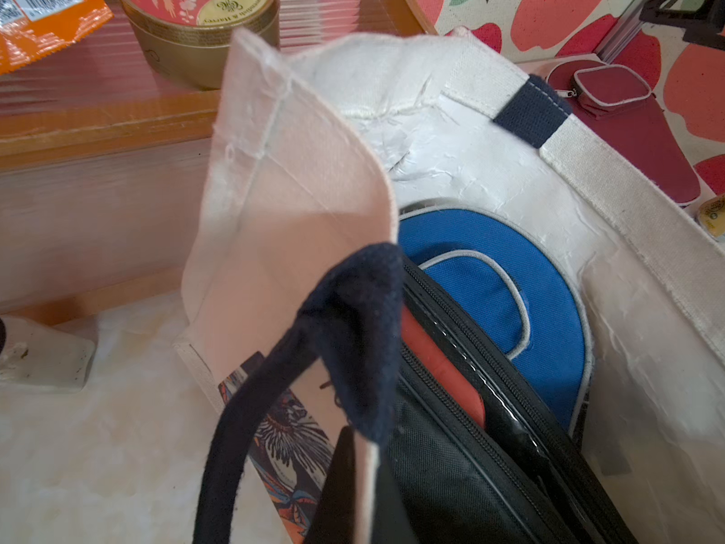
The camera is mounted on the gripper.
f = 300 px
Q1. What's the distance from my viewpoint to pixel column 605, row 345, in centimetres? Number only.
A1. 19.6

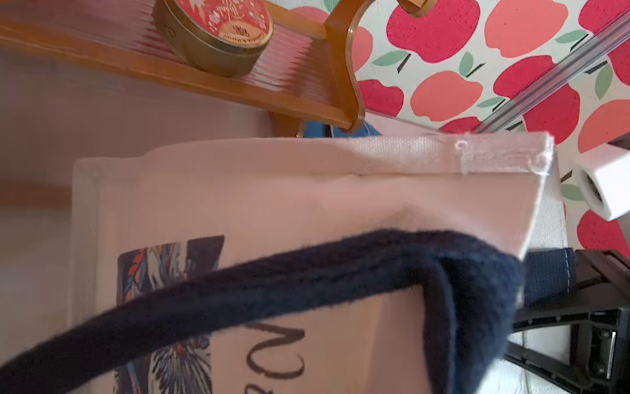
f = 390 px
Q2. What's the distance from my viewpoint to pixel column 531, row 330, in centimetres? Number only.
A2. 19.6

